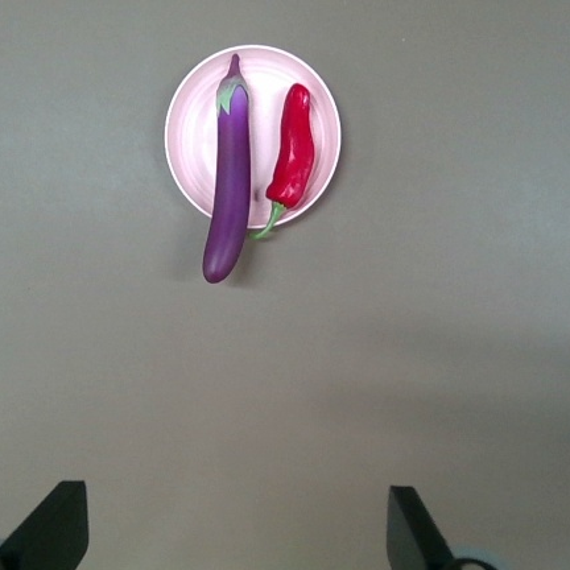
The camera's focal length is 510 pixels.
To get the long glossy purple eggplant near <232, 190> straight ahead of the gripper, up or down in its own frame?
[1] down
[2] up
2
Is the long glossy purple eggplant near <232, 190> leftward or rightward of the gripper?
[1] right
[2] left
2
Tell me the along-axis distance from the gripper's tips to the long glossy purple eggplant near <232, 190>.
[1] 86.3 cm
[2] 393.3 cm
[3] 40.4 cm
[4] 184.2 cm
3
